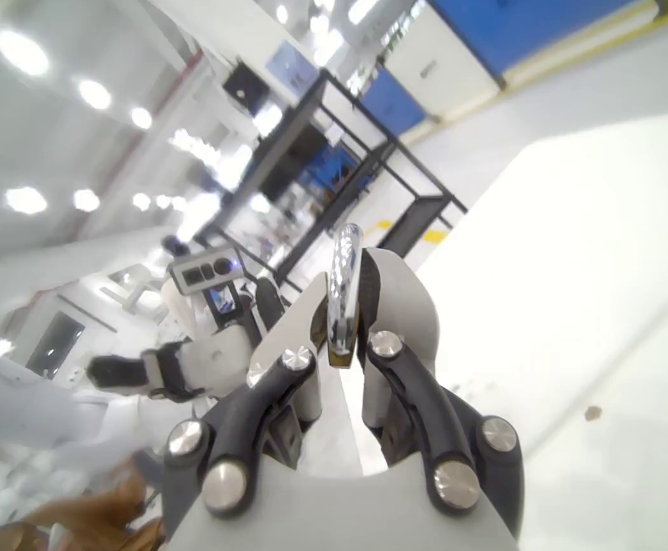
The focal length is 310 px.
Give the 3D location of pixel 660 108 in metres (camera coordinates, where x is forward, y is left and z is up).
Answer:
(1.098, -1.366, 0.704)

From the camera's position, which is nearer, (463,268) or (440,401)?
(440,401)

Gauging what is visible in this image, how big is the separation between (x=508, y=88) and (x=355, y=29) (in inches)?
110.98

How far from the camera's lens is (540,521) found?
8.22 inches

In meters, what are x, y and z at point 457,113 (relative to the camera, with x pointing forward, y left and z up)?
(3.477, -1.449, 1.911)

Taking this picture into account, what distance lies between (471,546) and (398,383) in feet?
0.12

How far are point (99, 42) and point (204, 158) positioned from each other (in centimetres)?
190.1

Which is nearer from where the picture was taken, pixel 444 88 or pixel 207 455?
pixel 207 455

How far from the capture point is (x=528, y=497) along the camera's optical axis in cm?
22.5

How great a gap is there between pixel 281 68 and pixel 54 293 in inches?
199.18

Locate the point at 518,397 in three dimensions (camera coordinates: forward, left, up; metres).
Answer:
(0.284, -0.181, -0.120)

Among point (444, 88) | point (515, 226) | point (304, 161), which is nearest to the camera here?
point (515, 226)

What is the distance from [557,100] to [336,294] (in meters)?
2.52

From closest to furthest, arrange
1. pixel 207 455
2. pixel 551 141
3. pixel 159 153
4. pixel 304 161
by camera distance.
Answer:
pixel 207 455 < pixel 551 141 < pixel 304 161 < pixel 159 153

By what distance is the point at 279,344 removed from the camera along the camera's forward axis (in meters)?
0.09

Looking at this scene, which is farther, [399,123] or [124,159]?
[124,159]

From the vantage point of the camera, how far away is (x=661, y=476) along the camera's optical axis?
16.5 centimetres

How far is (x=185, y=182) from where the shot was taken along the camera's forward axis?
5182 millimetres

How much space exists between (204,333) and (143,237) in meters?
6.10

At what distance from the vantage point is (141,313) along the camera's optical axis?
536.8cm

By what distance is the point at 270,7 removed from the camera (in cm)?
417.5

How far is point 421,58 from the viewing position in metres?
3.14

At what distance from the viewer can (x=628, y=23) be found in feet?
4.99
